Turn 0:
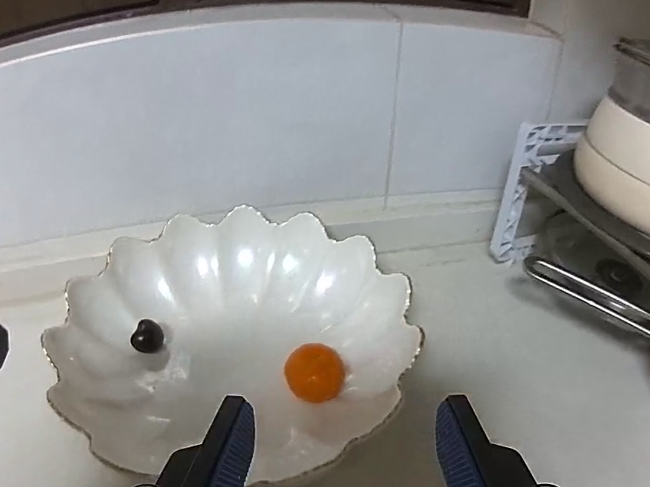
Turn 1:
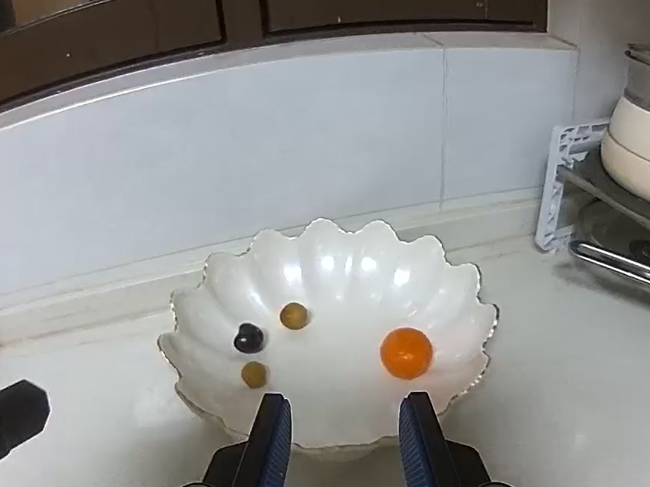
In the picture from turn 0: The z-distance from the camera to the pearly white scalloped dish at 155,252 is 41.3 cm.
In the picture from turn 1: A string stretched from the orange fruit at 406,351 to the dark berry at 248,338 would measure 14.7 cm.
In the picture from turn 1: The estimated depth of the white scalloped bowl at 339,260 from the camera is 50.4 cm.
